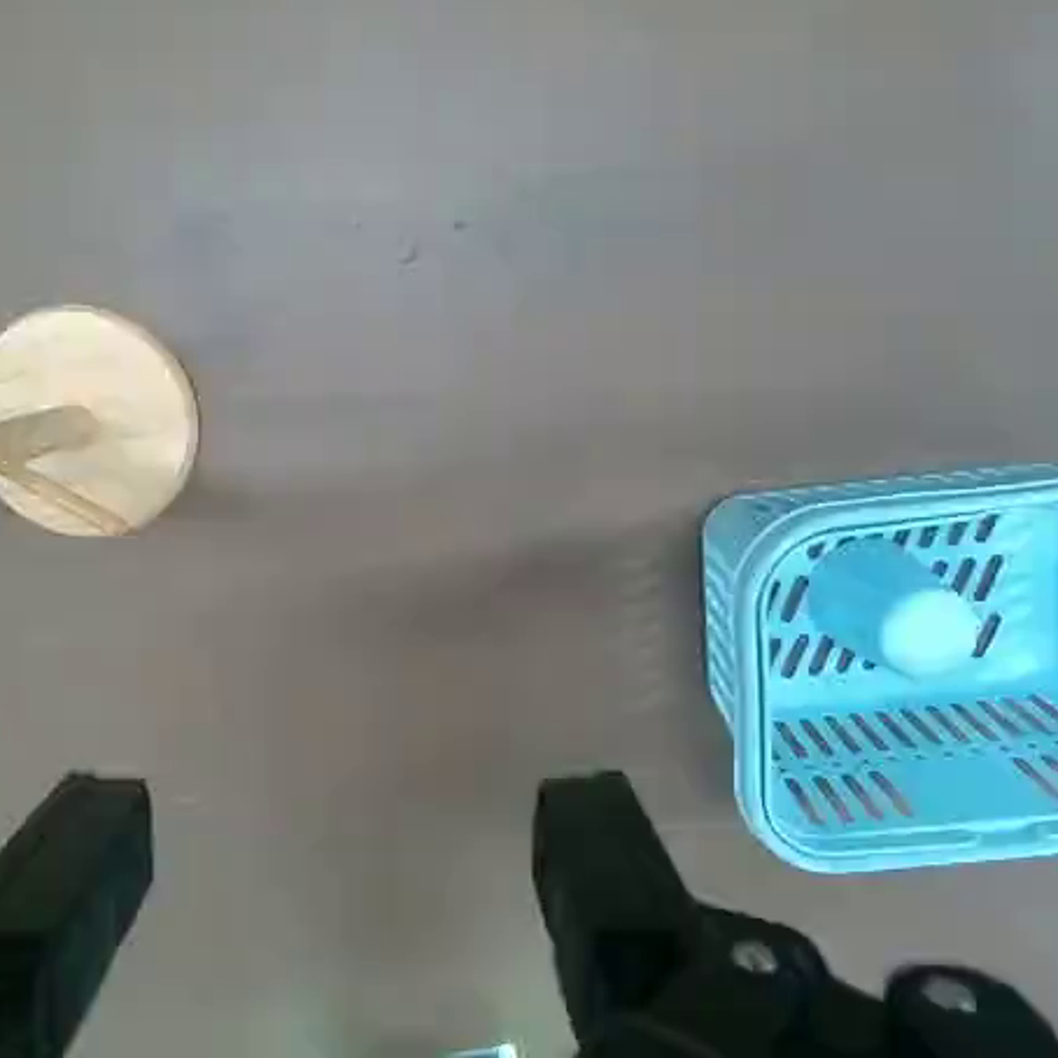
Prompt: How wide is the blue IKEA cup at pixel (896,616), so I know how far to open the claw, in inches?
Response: 2.5in

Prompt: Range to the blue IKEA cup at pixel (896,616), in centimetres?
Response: 51.5cm

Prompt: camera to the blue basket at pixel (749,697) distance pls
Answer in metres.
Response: 0.468m

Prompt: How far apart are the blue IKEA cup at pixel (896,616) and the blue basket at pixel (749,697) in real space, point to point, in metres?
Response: 0.119m

